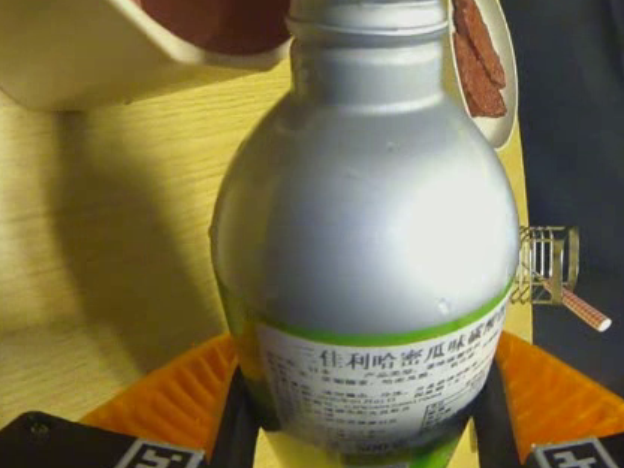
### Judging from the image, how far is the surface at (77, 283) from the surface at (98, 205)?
3.7cm.

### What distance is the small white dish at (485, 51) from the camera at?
43.5cm.

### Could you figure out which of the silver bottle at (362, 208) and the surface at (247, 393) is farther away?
The surface at (247, 393).

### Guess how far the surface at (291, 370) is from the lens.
9.5cm.

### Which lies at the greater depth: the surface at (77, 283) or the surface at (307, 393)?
The surface at (77, 283).

